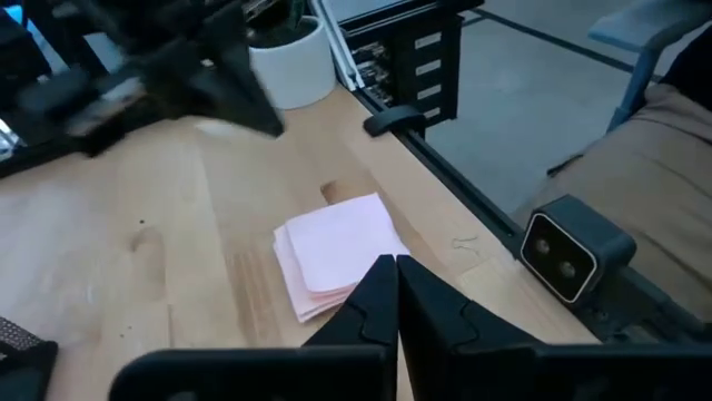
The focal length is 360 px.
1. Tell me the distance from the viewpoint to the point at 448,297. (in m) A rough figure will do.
0.08 m, roughly.
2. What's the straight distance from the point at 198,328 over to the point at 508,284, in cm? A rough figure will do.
Estimated: 21 cm.
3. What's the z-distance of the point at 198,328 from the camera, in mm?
Estimated at 242 mm.
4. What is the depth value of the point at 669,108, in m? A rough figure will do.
About 0.55 m from the camera.
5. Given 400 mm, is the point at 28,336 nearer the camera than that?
yep
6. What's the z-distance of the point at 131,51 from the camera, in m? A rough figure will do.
0.19 m from the camera.
